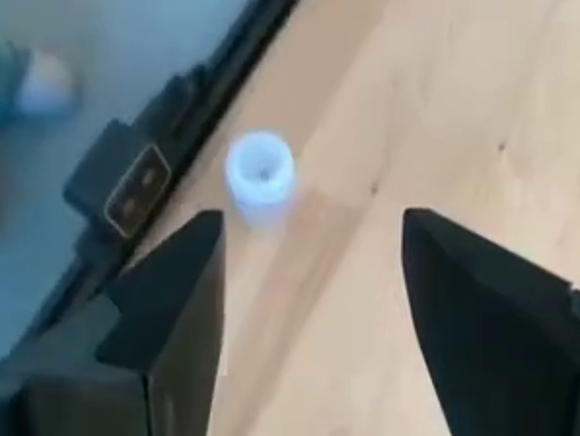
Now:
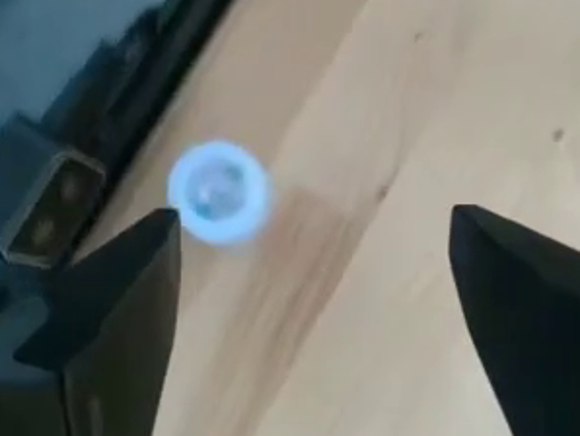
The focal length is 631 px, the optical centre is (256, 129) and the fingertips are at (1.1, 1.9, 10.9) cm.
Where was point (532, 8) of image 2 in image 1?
[476, 61]
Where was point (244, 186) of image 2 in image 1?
[280, 163]
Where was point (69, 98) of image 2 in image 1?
[151, 110]
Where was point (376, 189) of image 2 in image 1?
[370, 187]
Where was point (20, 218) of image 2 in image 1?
[118, 190]
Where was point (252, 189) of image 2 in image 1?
[285, 168]
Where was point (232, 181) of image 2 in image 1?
[273, 158]
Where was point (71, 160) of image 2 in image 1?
[154, 153]
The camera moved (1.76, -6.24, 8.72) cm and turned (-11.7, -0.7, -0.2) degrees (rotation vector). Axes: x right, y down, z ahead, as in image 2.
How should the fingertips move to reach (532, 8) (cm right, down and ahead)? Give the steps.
Match in image 1: (476, 61)
Lens distortion: small
Corrected for the turn = (476, 61) rotated by (11.7, 0.7, 0.2) degrees = (495, -74)
Disparity in y = -74 - 8 = -82 px
Pixels from centre = -74 - 129 = -203 px
Depth = (focal length * move down - pixels from centre * move ahead) / disparity = (631 * (-6.24) - (-203) * 8.72) / (-82) = (-3937.44 - (-1770.16)) / (-82) = -2167.28 / (-82) = 26.4 cm
Right of the camera = (x - centre x) * depth / focal length = (532 - 256) * 26.4 / 631 = 11.5 cm
Down from the camera = (y - centre y) * depth / focal length = (8 - 129) * 26.4 / 631 = -5.1 cm
From the fingertips = (right, down, depth) - fingertips = (11.5, -5.1, 26.4) - (1.1, 1.9, 10.9) = (10.4, -7.0, 15.5) cm
Would closing now pinch that exact spot? no
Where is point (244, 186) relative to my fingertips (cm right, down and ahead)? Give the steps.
Match in image 1: (280, 163)
Lens distortion: small
Corrected for the turn = (280, 163) rotated by (11.7, 0.7, 0.2) degrees = (288, 33)
Disparity in y = 33 - 186 = -153 px
Pixels from centre = 33 - 129 = -96 px
Depth = (focal length * move down - pixels from centre * move ahead) / disparity = (631 * (-6.24) - (-96) * 8.72) / (-153) = (-3937.44 - (-837.12)) / (-153) = -3100.32 / (-153) = 20.3 cm
Right of the camera = (x - centre x) * depth / focal length = (244 - 256) * 20.3 / 631 = -0.4 cm
Down from the camera = (y - centre y) * depth / focal length = (186 - 129) * 20.3 / 631 = 1.8 cm
From the fingertips = (right, down, depth) - fingertips = (-0.4, 1.8, 20.3) - (1.1, 1.9, 10.9) = (-1.5, -0.1, 9.4) cm
Would closing now pinch that exact spot? no
